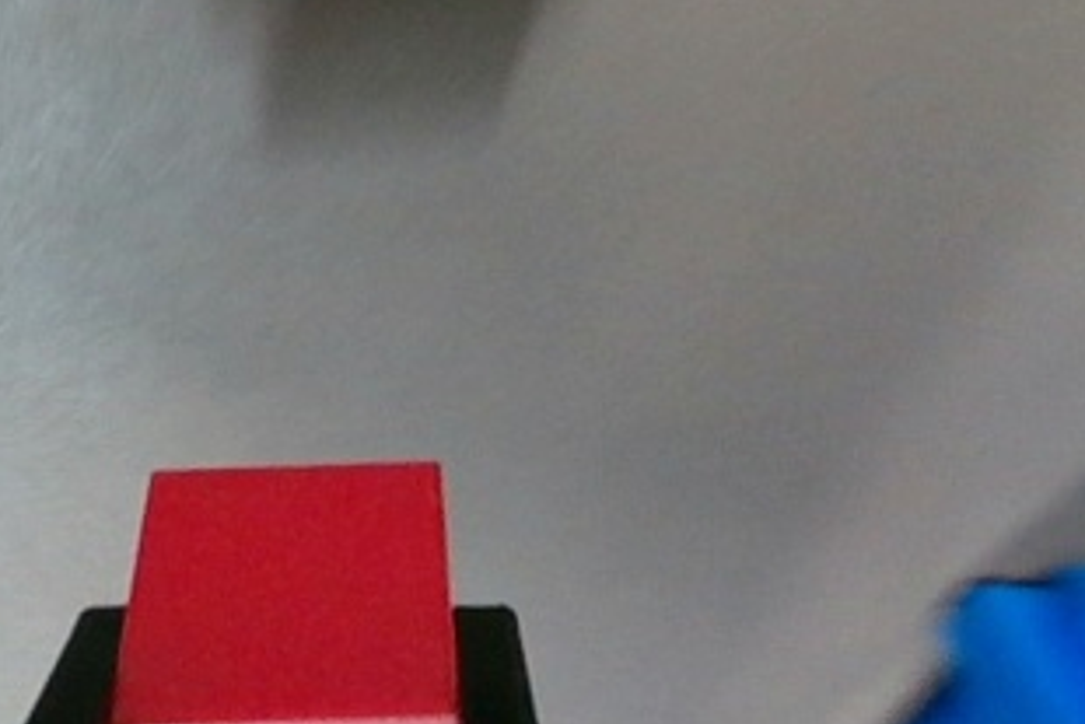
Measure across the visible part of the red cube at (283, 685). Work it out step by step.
True span ~ 3.4 cm
Edge pixels: (115, 693), (455, 678)
Span in the image = sqrt((455 - 115)**2 + (693 - 678)**2) = 340 px
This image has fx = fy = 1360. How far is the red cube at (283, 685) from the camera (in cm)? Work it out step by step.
Distance from the camera = focal length * true span / span in the image = 1360 * 3.4 / 340 = 13.6 cm
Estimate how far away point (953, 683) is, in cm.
33.4
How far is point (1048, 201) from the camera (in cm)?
24.0
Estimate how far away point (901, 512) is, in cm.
29.4
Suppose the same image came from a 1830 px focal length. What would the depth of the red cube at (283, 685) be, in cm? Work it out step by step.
Distance from the camera = focal length * true span / span in the image = 1830 * 3.4 / 340 = 18.3 cm
